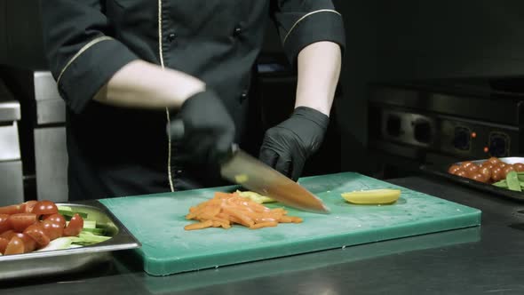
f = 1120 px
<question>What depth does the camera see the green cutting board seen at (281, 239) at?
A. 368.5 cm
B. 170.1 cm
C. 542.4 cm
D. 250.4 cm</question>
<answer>B. 170.1 cm</answer>
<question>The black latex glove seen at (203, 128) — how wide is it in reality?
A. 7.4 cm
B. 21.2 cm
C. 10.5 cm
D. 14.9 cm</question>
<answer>C. 10.5 cm</answer>
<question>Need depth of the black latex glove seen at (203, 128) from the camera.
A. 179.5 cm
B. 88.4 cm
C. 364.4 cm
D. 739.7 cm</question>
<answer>A. 179.5 cm</answer>
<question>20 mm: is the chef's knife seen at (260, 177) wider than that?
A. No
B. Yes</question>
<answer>B. Yes</answer>
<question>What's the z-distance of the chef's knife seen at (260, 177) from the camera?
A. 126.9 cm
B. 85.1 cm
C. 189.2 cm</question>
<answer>C. 189.2 cm</answer>
